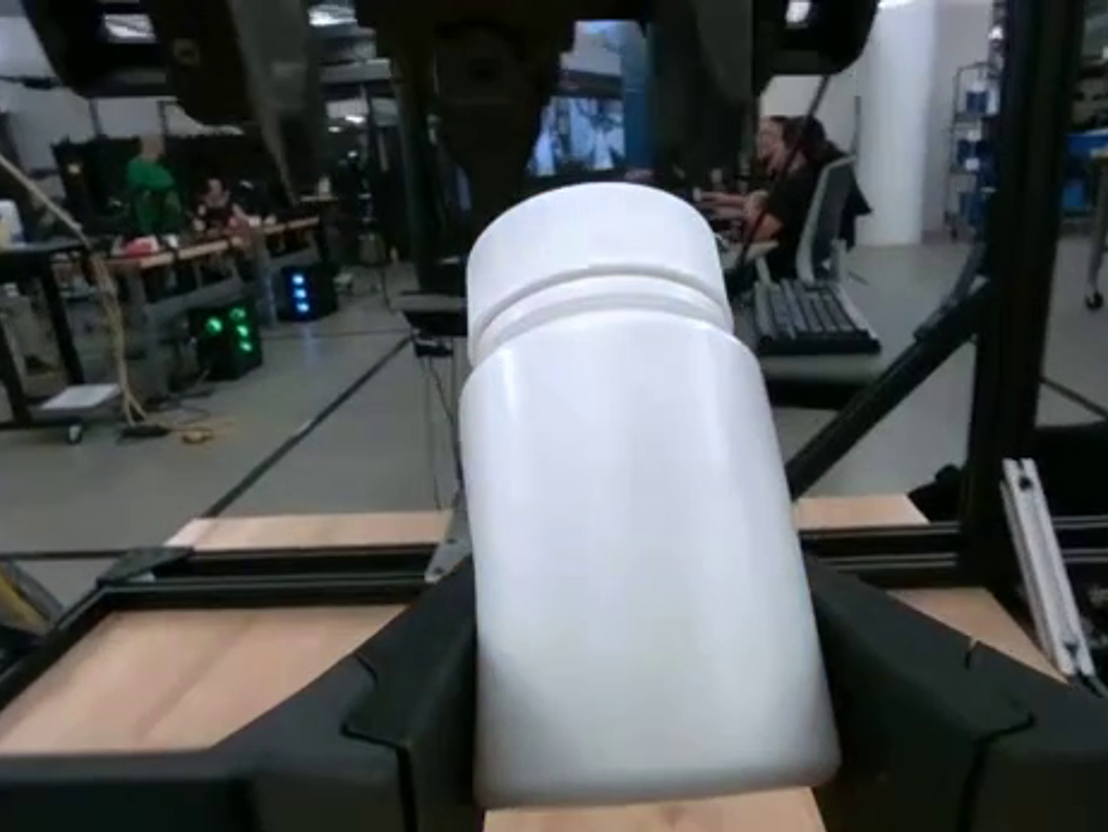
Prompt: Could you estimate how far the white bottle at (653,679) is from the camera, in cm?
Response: 7.1 centimetres.

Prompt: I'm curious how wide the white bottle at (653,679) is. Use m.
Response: 0.034 metres.

